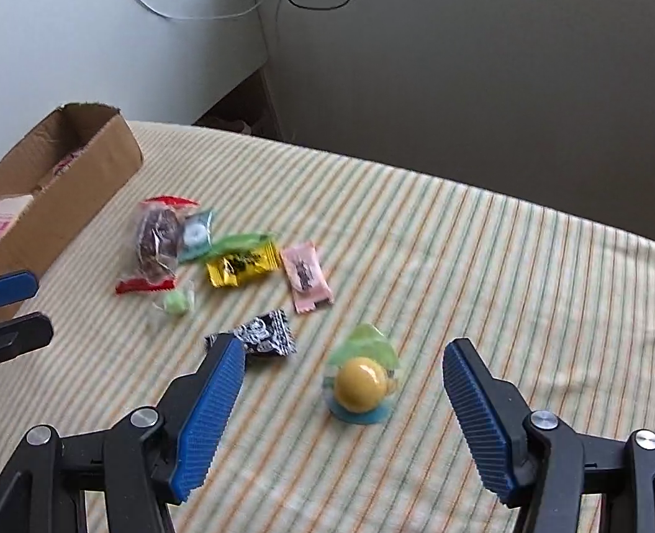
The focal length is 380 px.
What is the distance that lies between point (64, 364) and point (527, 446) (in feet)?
0.907

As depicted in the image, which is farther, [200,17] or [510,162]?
[510,162]

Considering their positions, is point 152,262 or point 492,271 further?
point 152,262

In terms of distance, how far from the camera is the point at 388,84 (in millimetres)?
624

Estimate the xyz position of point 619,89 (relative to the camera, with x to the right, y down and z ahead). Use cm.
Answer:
(44.2, -26.1, 40.5)

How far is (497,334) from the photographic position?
192 millimetres

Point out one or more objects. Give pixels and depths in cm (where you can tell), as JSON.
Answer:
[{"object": "yellow packet", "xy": [241, 266], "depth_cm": 23.5}, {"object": "clear bag", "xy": [161, 235]}, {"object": "black packet", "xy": [263, 335], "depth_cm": 20.7}, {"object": "pink packet", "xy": [307, 279], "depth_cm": 22.8}, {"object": "striped cloth", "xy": [524, 288], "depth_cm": 20.4}, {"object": "yellow ball candy", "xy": [362, 387], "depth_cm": 17.3}]

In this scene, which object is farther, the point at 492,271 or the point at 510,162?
the point at 510,162

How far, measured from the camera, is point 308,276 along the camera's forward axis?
0.228 metres

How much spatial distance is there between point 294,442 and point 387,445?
0.151 feet

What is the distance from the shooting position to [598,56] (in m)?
0.389

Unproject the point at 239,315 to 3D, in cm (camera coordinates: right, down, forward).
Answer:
(-5.3, 3.0, 22.6)

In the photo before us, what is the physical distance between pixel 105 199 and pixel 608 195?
0.762 meters

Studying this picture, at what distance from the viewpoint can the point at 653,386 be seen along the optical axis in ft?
0.492

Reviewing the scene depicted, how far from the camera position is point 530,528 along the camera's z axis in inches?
1.78

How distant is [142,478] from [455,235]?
0.219 metres

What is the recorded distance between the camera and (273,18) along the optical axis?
2.024 feet

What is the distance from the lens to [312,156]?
30.0 centimetres
